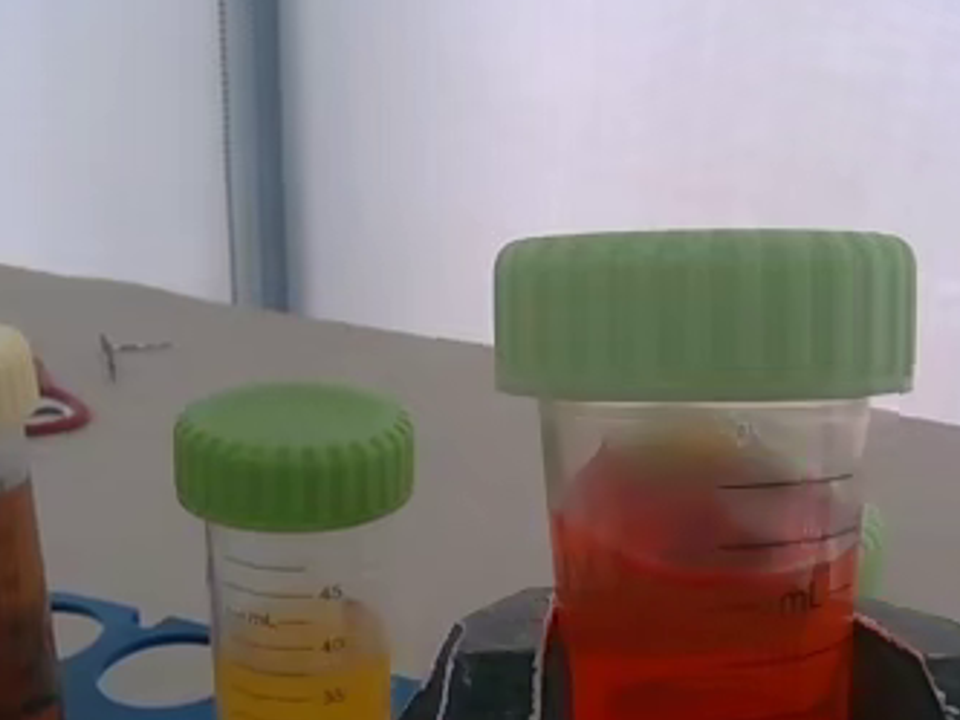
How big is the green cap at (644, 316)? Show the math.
Physical size ≈ 3.1 cm
Opposite edges: (495, 316), (915, 316)
Size in the image = 915 - 495 = 420 px
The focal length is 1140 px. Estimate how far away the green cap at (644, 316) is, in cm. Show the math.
Depth = focal length * physical size / size in the image = 1140 * 3.1 / 420 = 8.4 cm
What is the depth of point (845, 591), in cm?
8.7
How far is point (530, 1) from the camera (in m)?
0.840
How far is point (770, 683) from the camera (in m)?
0.084
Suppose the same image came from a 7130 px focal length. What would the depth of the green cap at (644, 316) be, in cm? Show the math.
Depth = focal length * physical size / size in the image = 7130 * 3.1 / 420 = 52.6 cm
